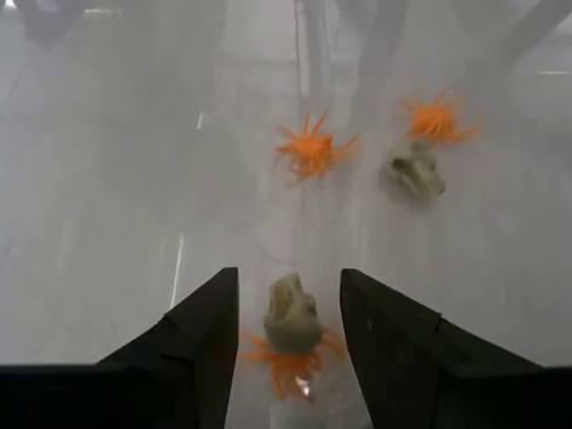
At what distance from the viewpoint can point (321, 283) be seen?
0.126 m

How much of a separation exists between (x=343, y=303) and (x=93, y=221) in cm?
9.1

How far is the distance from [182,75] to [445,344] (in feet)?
0.515

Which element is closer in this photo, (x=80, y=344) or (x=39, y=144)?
(x=80, y=344)

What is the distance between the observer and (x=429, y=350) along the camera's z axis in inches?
2.54

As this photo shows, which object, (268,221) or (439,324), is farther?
(268,221)

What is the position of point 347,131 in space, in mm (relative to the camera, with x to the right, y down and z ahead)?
(25, -34, 162)

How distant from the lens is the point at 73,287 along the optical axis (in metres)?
0.119

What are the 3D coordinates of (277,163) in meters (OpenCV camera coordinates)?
(-0.004, -0.020, 0.151)

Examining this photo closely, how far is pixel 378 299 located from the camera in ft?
0.283

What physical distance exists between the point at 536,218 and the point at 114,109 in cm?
17.1

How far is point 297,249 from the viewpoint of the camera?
132mm

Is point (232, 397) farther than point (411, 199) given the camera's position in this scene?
No

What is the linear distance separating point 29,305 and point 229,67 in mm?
129

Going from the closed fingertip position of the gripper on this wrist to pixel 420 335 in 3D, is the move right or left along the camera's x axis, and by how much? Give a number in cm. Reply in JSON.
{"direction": "right", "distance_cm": 2.2}

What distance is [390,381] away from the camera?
77 millimetres

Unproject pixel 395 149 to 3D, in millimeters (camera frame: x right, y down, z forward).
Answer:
(40, -24, 148)

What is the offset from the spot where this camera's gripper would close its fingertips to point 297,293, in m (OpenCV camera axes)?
(0.002, 0.004, 0.007)

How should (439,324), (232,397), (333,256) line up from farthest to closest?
(333,256)
(232,397)
(439,324)

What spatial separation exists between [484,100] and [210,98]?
0.121 m

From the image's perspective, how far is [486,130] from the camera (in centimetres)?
16.7

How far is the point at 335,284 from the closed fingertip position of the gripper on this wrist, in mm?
22

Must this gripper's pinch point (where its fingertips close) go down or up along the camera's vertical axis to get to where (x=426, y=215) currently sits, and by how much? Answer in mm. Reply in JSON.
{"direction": "up", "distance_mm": 20}

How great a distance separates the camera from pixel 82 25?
192 mm

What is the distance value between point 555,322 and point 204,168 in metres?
0.127

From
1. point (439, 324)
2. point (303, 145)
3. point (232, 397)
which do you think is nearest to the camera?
point (439, 324)

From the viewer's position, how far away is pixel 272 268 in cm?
12.7
